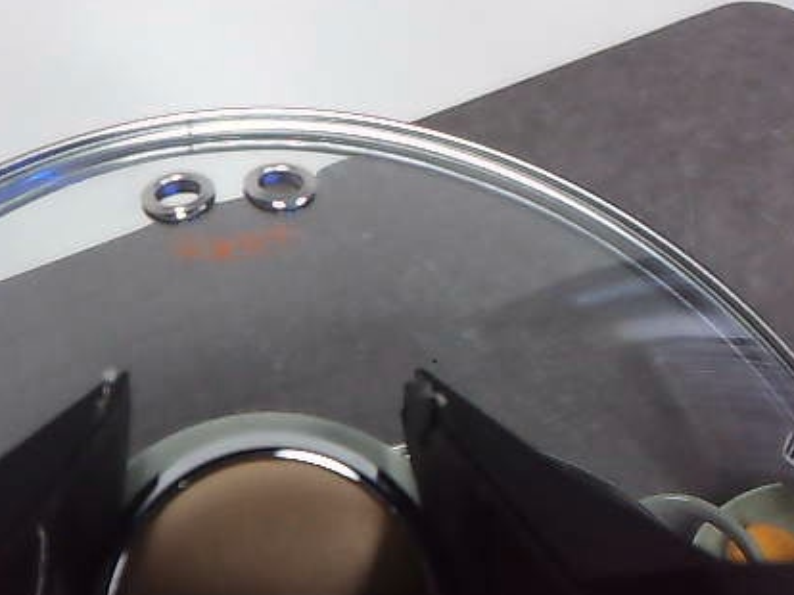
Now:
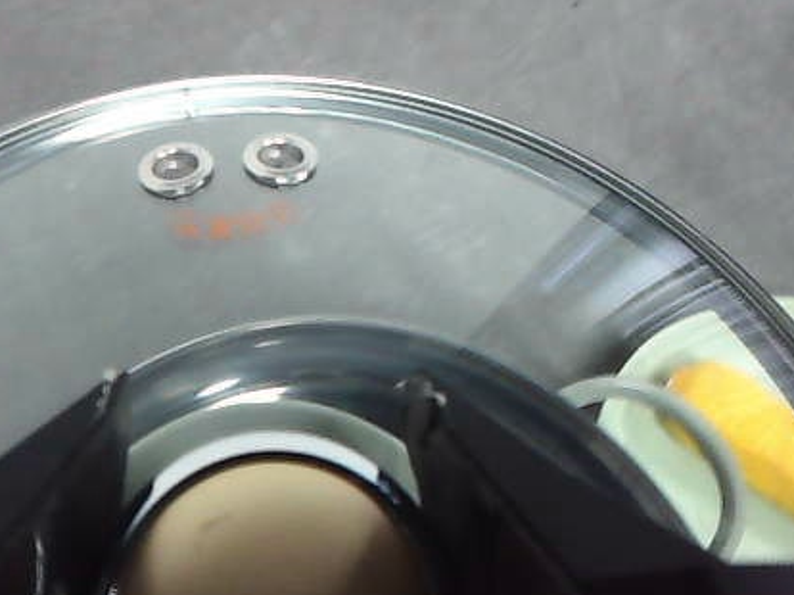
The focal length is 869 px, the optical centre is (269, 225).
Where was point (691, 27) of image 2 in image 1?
[767, 275]
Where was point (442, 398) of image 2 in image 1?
on the gripper
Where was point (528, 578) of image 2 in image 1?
on the gripper
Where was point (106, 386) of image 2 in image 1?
on the gripper
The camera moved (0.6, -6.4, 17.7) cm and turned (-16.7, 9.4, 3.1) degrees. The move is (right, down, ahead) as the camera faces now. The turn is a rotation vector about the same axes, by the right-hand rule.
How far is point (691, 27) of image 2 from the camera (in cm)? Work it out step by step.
In image 1: (767, 275)
Lens distortion: small
With the camera's turn undone = (767, 275) rotated by (16.7, -9.4, -3.1) degrees = (598, 1)
Disparity in x = 598 - 691 = -93 px
Pixels from centre = 598 - 269 = 329 px
Depth = (focal length × move right - pixels from centre × move ahead) / disparity = (869 × 0.6 - 329 × 17.7) / (-93) = (521.4 - 5823.3) / (-93) = -5301.9 / (-93) = 57.0 cm
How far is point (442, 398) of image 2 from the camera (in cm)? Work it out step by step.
In image 1: it moves with the camera, so can't triangulate
Depth by eye ≈ 11.8 cm
